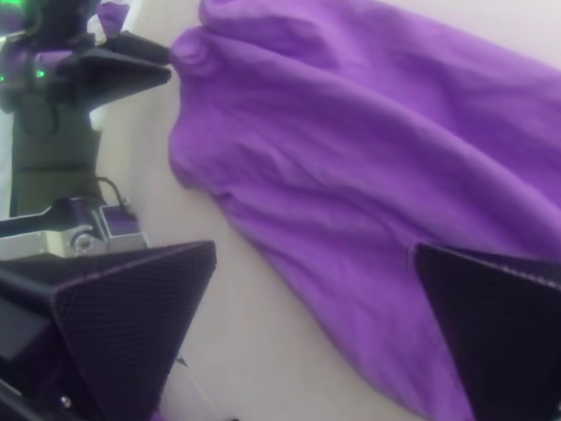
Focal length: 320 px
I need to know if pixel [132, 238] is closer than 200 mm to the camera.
Nope.
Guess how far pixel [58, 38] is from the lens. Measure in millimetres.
225 mm.
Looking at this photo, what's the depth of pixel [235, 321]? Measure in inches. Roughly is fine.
13 in.
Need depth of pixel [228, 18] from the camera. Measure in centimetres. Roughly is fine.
21 cm.
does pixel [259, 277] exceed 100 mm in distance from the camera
Yep.
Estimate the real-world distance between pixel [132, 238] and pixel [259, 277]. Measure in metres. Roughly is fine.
0.27 m.
